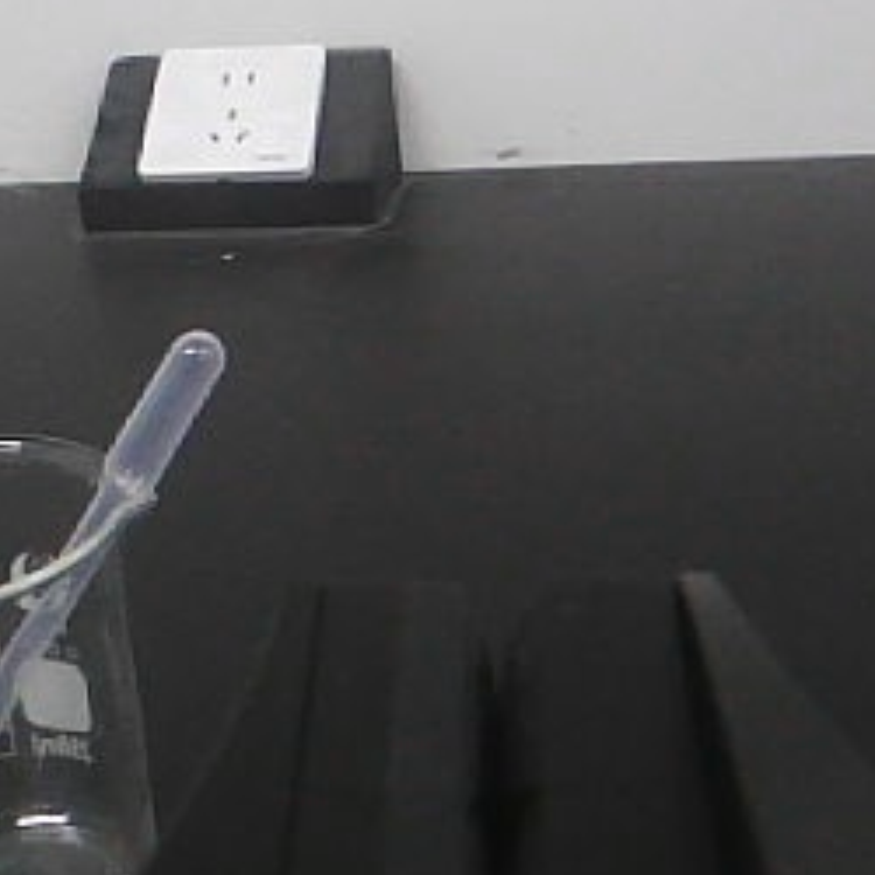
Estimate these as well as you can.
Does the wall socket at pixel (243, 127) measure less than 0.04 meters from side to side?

no

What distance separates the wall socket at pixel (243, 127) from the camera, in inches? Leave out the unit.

33.1

